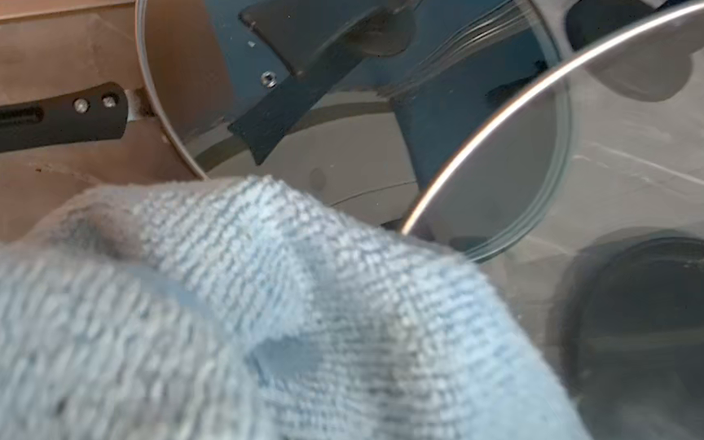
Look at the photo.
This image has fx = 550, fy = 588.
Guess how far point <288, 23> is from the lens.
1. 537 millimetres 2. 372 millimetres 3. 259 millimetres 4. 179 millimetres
3
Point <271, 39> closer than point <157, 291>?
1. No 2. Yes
1
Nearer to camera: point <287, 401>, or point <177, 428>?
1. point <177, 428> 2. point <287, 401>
1
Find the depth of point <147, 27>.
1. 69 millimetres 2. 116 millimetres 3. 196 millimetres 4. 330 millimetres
4
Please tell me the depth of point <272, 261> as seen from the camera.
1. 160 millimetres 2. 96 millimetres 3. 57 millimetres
2
